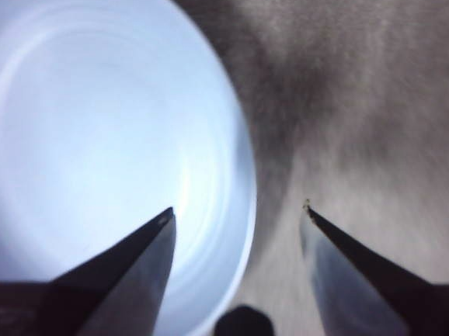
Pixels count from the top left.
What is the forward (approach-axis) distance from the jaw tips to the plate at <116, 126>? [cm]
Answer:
roughly 6.7cm
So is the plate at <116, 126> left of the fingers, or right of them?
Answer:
left
